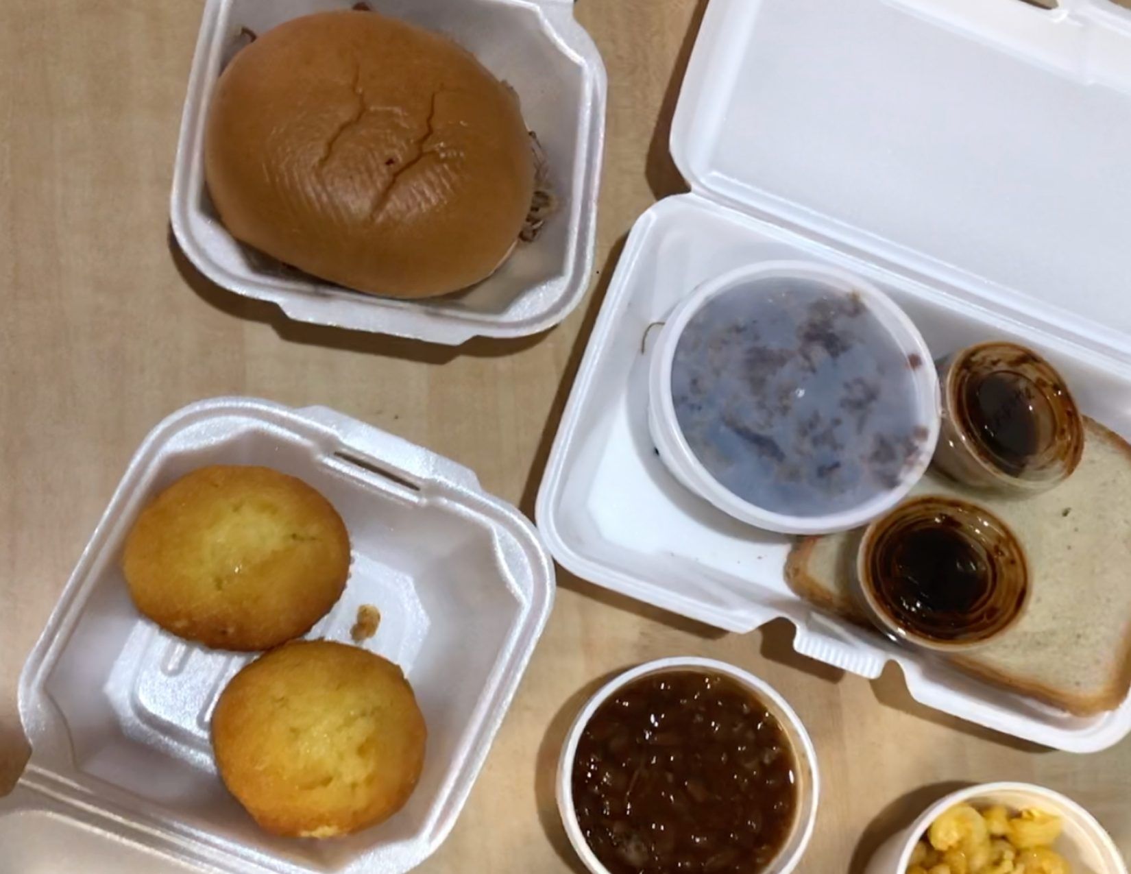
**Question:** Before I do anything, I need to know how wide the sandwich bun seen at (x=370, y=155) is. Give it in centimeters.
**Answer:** about 10.7 cm

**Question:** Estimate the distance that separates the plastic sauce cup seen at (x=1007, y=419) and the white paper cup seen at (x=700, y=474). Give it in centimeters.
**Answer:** about 11.6 cm

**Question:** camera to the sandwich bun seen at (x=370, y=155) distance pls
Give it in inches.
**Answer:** about 19.3 in

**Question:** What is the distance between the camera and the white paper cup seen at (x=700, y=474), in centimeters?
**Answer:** about 53.5 cm

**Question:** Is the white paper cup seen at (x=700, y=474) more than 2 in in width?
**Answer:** yes

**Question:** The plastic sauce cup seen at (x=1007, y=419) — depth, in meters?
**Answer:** about 0.555 m

